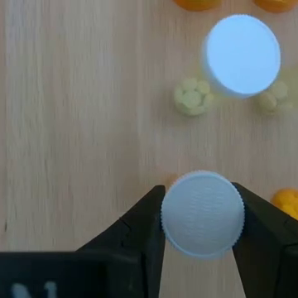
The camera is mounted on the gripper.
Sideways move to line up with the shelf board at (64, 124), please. 6.2 cm left
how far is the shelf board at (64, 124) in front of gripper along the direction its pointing about 3.4 cm
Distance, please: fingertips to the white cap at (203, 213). about 2.6 cm
